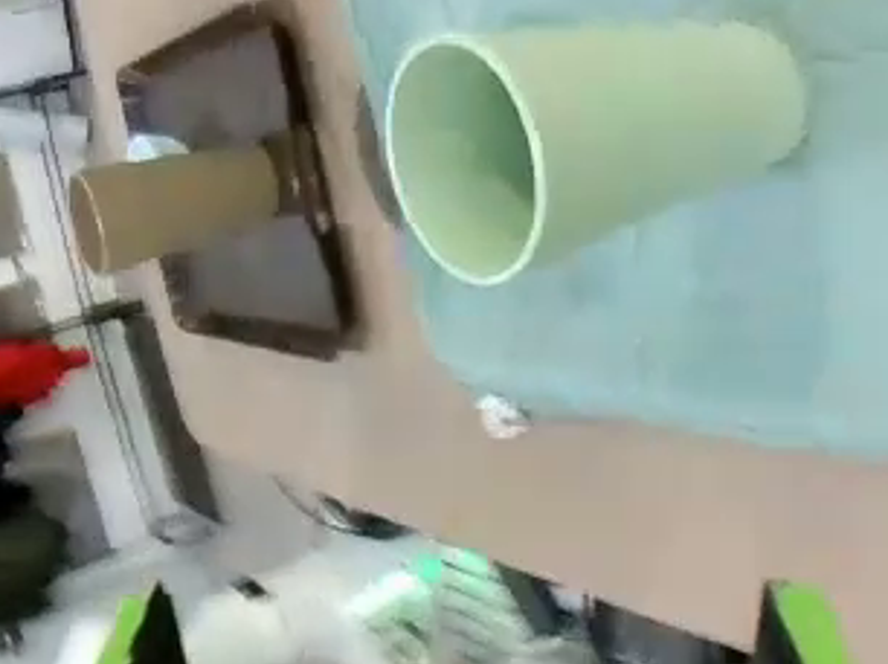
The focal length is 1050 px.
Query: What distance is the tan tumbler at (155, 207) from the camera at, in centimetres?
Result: Approximately 77.5 cm
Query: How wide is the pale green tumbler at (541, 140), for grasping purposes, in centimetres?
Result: Approximately 7.1 cm
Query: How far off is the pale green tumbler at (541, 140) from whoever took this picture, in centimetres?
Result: Approximately 31.8 cm
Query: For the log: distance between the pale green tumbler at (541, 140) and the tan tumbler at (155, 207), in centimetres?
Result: Approximately 52.4 cm
